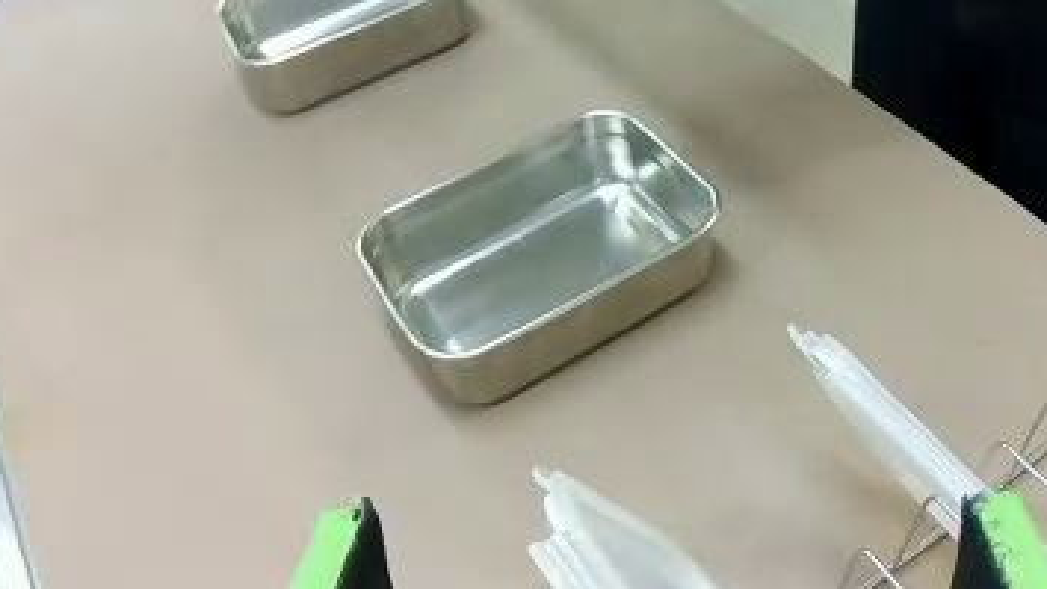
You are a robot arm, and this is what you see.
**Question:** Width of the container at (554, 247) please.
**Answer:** 19.2 cm

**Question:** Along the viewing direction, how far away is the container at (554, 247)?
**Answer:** 64.7 cm

